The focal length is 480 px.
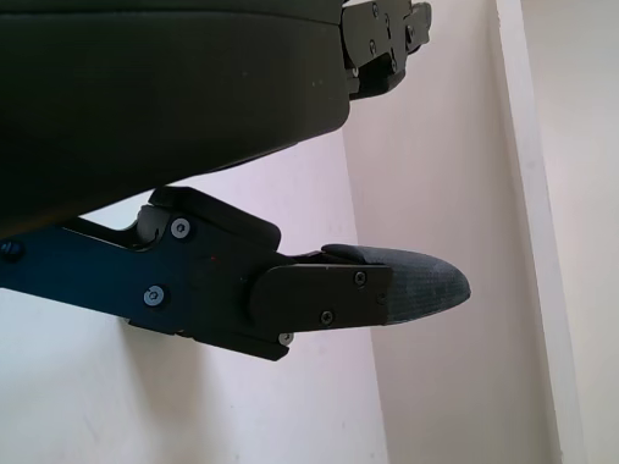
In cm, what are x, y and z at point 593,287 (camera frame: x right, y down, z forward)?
(30.9, 6.0, 51.7)

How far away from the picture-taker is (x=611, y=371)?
0.515m

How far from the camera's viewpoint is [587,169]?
0.514 m

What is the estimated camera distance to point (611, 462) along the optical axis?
1.702 feet

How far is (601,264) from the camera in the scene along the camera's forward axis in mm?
513

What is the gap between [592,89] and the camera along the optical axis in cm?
51.0

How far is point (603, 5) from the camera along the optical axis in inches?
19.76

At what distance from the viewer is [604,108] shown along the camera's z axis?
0.506m

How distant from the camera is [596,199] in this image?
1.680 feet

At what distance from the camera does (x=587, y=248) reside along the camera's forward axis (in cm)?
51.7
